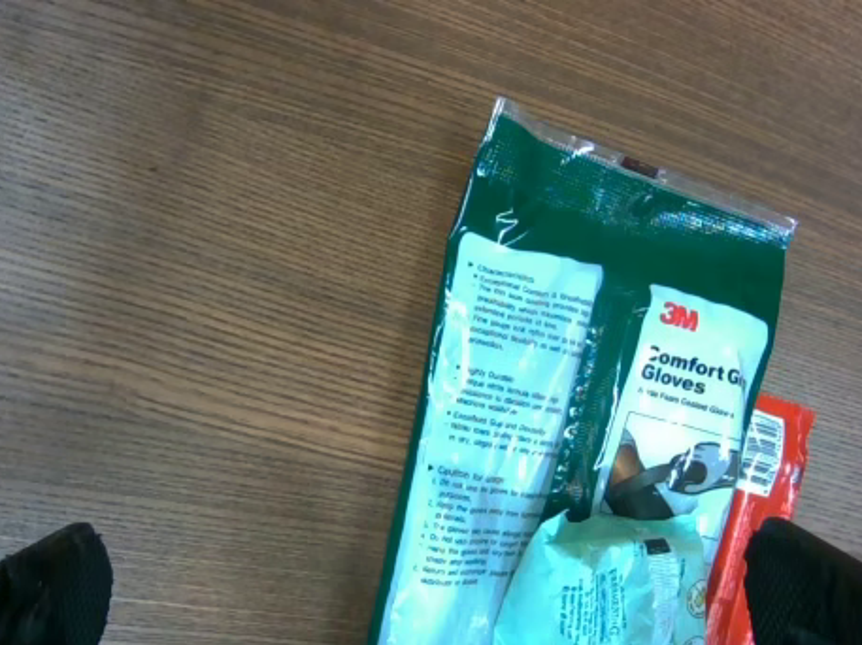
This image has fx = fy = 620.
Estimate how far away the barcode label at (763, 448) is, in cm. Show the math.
Physical size ~ 3.0 cm
Edges: (755, 492), (769, 416)
Size in pixels = sqrt((769 - 755)**2 + (492 - 416)**2) = 77 px
Distance from the camera = focal length * physical size / size in pixels = 620 * 3.0 / 77 = 24.2 cm
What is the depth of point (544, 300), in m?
0.205
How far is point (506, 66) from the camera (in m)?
0.216
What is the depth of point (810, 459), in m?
0.256
